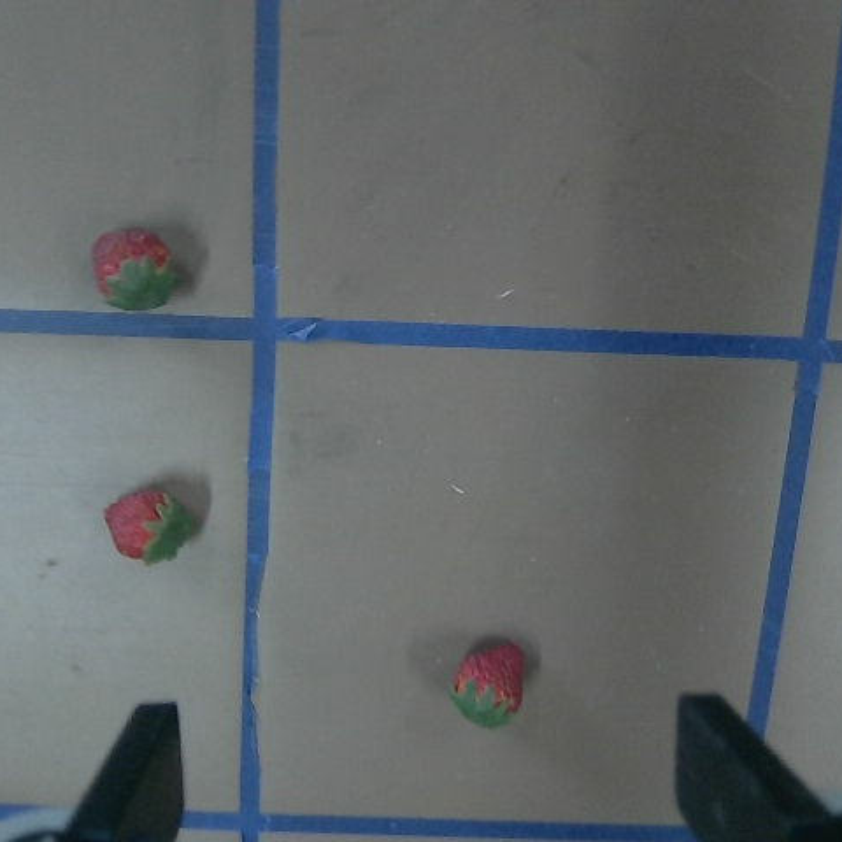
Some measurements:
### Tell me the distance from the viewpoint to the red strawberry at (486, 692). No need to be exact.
about 35 centimetres

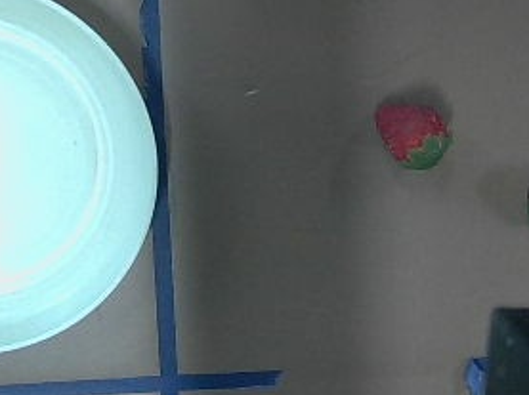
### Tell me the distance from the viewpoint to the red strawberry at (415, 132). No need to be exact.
about 44 centimetres

